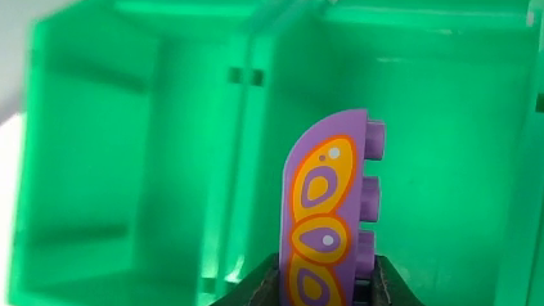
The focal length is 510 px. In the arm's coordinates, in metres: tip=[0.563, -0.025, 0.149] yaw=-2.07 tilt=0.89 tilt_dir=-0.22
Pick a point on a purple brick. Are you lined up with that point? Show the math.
Purple brick: at (326, 220)
Spot straight below the gripper: (328, 267)
Gap right in the image ~ 0.008 m
Gap up in the image ~ 0.016 m
Image right, in the arm's axes = (cos(yaw), sin(yaw)) = (cos(-2.07), sin(-2.07)) = (-0.479, -0.878)
Image up, in the arm's axes = (-sin(yaw), cos(yaw)) = (0.878, -0.479)
Move = gap right * image right + gap up * image up = 0.008 * (-0.479, -0.878) + 0.016 * (0.878, -0.479) = (0.010, -0.015) m
Target = tip + move = (0.563, -0.025) + (0.010, -0.015) = (0.573, -0.040) m
Distance to move = sqrt(0.010**2 + (-0.015)**2) = 0.018 m
Lined up (within 0.02 m)? 0.018 < 0.02, so yes
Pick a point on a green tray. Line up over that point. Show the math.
Green tray: at (91, 156)
Spot straight below the gripper: (328, 267)
Gap right in the image ~ -0.165 m
Gap up in the image ~ 0.041 m
Image right, in the arm's axes = (cos(yaw), sin(yaw)) = (cos(-2.07), sin(-2.07)) = (-0.479, -0.878)
Image up, in the arm's axes = (-sin(yaw), cos(yaw)) = (0.878, -0.479)
Move = gap right * image right + gap up * image up = -0.165 * (-0.479, -0.878) + 0.041 * (0.878, -0.479) = (0.115, 0.125) m
Target = tip + move = (0.563, -0.025) + (0.115, 0.125) = (0.678, 0.100) m
Distance to move = sqrt(0.115**2 + 0.125**2) = 0.170 m
Lined up to begin with (within 0.02 m)? 0.170 >= 0.02, so no
